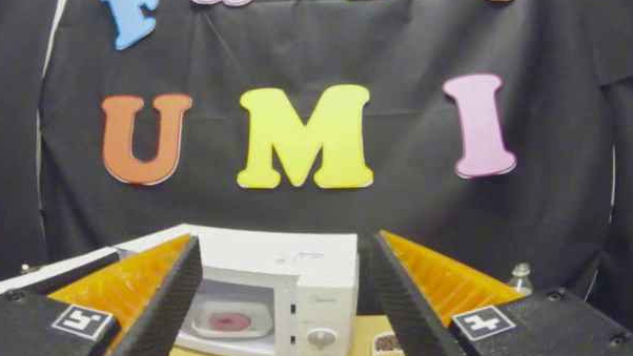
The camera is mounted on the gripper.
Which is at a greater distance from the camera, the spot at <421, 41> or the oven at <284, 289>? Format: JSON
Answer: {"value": "spot at <421, 41>"}
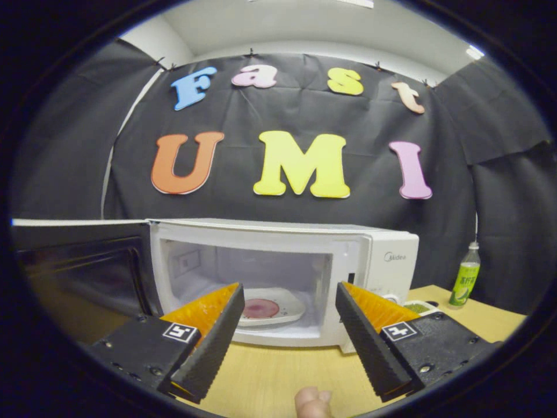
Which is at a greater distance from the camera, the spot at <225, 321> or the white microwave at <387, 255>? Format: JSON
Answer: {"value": "white microwave at <387, 255>"}
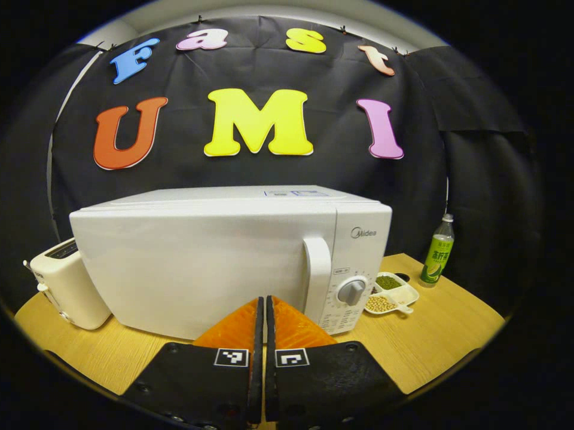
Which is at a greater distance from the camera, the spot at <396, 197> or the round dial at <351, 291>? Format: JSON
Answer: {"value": "spot at <396, 197>"}
